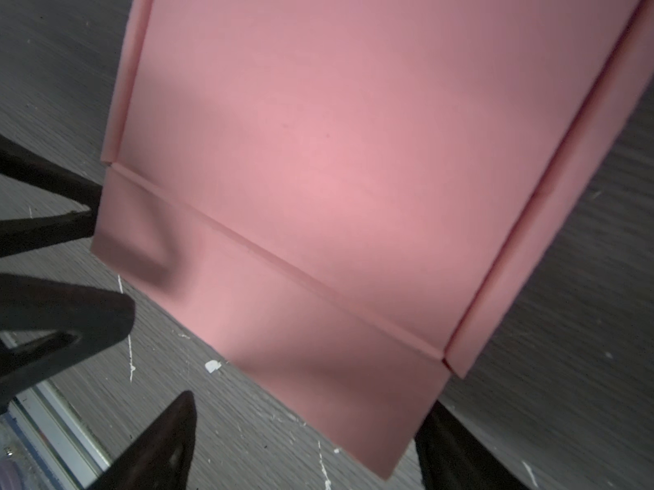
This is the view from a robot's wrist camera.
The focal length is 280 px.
<question>Camera distance of the spot at pixel (x=67, y=21), in centimeters? Roughly is fine. Use a full sentence.</question>
<answer>The range from the camera to the spot at pixel (x=67, y=21) is 17 centimeters.</answer>
<question>Along the viewing direction, how far away is the spot at pixel (x=361, y=166), in centimeters? Roughly is fine. Use a full sentence.</question>
<answer>The picture puts the spot at pixel (x=361, y=166) at a depth of 8 centimeters.</answer>
<question>distance from camera to the spot at pixel (x=332, y=398), in centimeters? Roughly is fine. Use a full sentence.</question>
<answer>The camera sees the spot at pixel (x=332, y=398) at a depth of 9 centimeters.</answer>
<question>How far does the camera sit from the spot at pixel (x=580, y=210), in centimeters? Roughly is fine. Use a full sentence.</question>
<answer>The estimated depth of the spot at pixel (x=580, y=210) from the camera is 10 centimeters.</answer>
<question>What depth would a depth sensor at the camera report for the spot at pixel (x=501, y=257), in centimeters? Roughly is fine. Use a full sentence.</question>
<answer>The distance from the camera to the spot at pixel (x=501, y=257) is 7 centimeters.</answer>
<question>Give the depth of the spot at pixel (x=484, y=59) relative to the camera. I need it in centimeters. Roughly is fine. Use a full sentence.</question>
<answer>From where the picture was taken, the spot at pixel (x=484, y=59) is about 7 centimeters away.</answer>
